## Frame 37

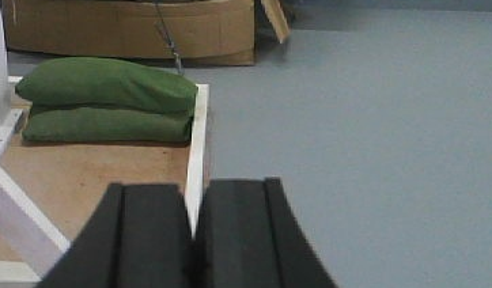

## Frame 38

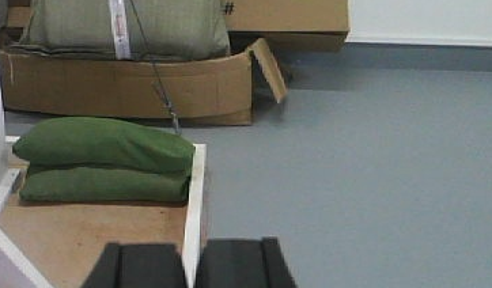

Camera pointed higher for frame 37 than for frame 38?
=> no
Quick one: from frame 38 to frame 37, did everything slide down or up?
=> up
